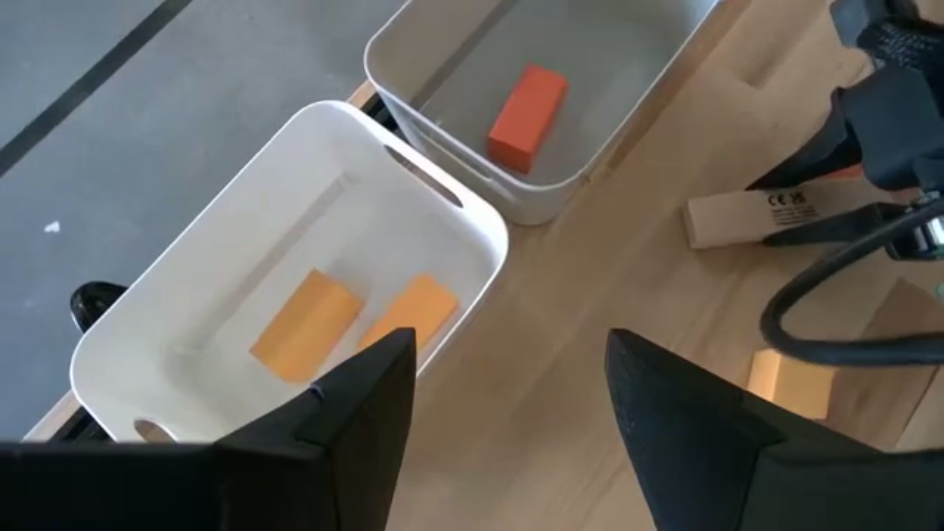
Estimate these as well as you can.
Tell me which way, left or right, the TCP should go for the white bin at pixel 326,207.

The answer is left.

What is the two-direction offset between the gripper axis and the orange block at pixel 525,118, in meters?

It's 0.020 m to the right and 0.042 m up.

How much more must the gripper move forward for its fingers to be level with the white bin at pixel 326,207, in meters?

Estimated 0.216 m.

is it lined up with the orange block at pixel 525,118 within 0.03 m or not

no

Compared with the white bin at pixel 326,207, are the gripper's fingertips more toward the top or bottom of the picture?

The gripper's fingertips are nearer the bottom of the picture than the white bin at pixel 326,207.

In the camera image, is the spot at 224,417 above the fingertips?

No.

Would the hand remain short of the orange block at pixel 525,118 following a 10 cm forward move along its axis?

yes

